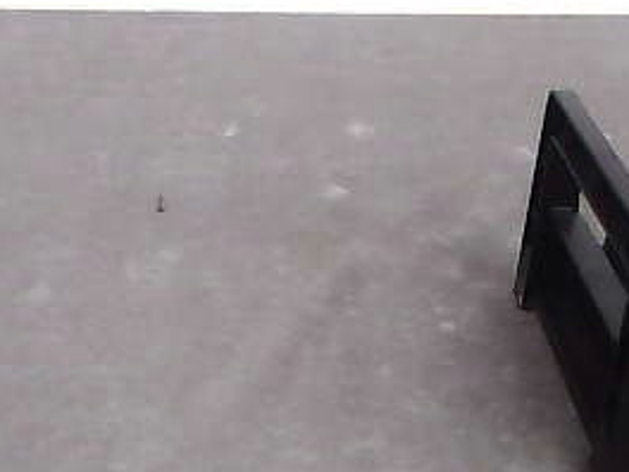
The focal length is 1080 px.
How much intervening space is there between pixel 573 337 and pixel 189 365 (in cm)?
12.7

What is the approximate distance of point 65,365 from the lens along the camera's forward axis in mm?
359

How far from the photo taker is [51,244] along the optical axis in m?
0.435

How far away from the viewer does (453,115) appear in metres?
0.572

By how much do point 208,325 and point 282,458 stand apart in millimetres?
79

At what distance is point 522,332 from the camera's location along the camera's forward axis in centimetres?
38.7

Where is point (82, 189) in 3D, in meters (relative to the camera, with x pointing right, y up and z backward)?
(-0.103, 0.020, -0.480)

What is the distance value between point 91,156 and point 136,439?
0.219 meters

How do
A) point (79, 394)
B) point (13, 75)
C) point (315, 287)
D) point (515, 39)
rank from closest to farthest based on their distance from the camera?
point (79, 394) → point (315, 287) → point (13, 75) → point (515, 39)

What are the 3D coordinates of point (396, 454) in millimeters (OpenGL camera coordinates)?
(25, -66, -322)

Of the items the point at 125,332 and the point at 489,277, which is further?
the point at 489,277

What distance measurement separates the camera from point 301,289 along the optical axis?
0.409m

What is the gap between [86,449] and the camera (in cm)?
32.0

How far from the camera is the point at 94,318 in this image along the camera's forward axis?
387 millimetres

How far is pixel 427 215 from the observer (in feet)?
1.533

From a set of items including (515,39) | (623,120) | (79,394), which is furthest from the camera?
(515,39)

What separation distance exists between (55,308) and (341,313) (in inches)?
4.10

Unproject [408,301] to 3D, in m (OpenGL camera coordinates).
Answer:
(0.035, -0.024, -0.404)

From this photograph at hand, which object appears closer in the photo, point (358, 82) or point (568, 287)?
point (568, 287)

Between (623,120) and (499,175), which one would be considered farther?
(623,120)

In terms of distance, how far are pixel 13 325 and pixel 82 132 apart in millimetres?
180

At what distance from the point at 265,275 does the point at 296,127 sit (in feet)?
0.502

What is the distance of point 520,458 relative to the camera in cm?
32.2
